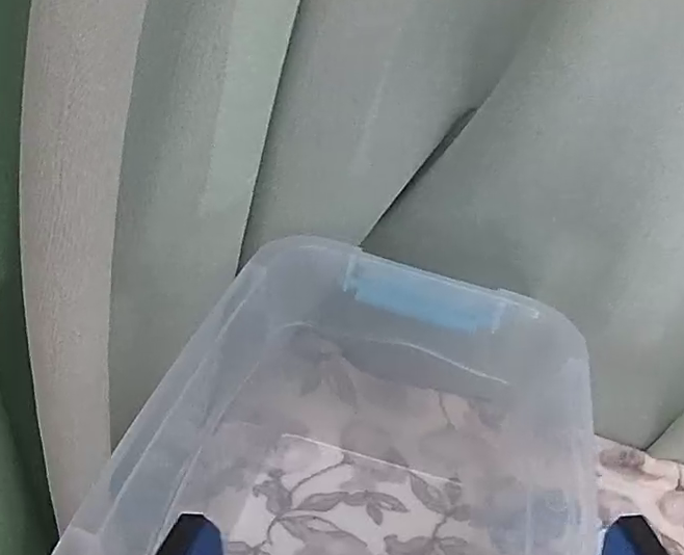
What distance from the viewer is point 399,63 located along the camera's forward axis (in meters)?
0.375

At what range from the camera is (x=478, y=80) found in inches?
15.21

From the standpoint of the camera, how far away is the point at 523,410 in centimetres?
41.1

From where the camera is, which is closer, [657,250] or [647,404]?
[657,250]

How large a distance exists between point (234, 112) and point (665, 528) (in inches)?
18.10

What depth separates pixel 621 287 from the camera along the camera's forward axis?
0.422 meters

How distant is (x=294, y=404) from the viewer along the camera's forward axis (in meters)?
0.505

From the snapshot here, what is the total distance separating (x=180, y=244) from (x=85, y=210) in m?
0.112

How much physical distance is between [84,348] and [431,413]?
13.25 inches

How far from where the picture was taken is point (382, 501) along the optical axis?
448 millimetres

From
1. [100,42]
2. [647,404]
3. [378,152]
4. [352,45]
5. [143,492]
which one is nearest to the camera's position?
[100,42]

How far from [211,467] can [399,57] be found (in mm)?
309

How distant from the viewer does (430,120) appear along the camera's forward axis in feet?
1.339

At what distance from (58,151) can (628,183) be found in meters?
0.323

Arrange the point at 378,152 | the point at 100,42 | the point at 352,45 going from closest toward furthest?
the point at 100,42 < the point at 352,45 < the point at 378,152

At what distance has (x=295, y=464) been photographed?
465mm

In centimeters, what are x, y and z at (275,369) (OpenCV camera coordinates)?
(-4.8, 6.6, 45.7)

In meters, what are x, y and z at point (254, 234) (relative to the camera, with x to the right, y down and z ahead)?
(-0.059, -0.029, 0.425)

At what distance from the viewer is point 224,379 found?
35.3 cm

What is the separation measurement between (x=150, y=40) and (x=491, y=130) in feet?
0.714

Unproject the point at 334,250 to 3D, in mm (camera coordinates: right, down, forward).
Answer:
(-5, -17, 414)

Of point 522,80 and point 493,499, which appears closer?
point 522,80

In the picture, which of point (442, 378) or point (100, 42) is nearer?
point (100, 42)
